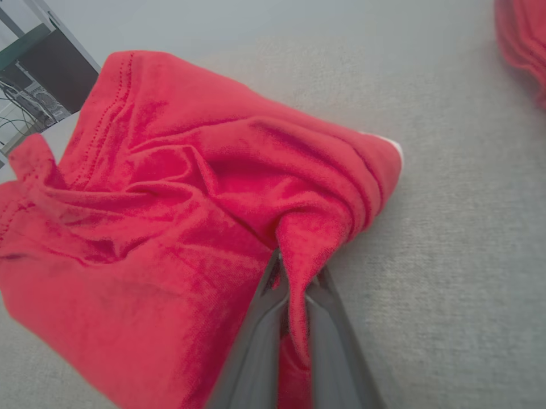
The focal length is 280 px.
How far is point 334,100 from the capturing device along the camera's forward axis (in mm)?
191

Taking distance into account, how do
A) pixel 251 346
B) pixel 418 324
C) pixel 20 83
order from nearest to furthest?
1. pixel 251 346
2. pixel 418 324
3. pixel 20 83

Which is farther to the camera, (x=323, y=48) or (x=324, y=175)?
(x=323, y=48)

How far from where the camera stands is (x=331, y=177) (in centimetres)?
9.7

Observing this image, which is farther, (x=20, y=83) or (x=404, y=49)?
(x=20, y=83)

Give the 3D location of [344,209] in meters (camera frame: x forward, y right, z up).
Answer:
(0.097, 0.025, -0.002)

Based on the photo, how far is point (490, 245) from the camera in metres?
0.097

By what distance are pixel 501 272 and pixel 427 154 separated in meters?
0.062

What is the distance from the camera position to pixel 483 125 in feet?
0.412

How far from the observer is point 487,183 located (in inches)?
4.28

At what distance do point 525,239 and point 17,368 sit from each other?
310 millimetres

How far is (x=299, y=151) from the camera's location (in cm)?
10.2

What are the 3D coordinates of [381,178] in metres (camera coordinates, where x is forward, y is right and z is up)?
(0.103, 0.041, 0.010)

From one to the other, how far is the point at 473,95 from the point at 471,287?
10.2cm

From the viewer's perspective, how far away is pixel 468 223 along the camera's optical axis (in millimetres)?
104

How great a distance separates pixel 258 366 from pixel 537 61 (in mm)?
173

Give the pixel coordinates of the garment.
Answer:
[155,216]

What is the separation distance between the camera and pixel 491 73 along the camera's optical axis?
0.142m
